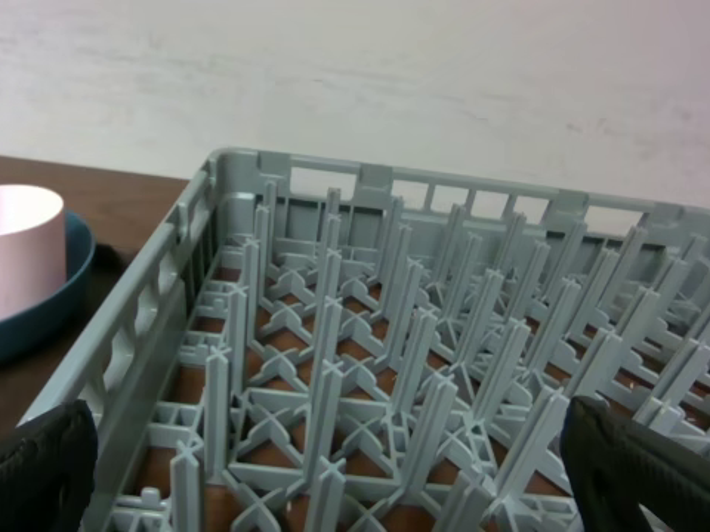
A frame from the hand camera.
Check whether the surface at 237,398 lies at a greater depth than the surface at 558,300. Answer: No.
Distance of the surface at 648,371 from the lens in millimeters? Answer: About 385 mm.
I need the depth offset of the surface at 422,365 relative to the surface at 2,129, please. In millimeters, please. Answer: About -270 mm.
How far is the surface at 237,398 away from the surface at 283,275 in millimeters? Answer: About 141 mm.
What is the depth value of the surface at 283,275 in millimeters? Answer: About 410 mm.
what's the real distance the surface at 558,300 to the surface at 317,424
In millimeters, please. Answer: About 197 mm.
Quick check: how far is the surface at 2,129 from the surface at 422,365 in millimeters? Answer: About 592 mm.
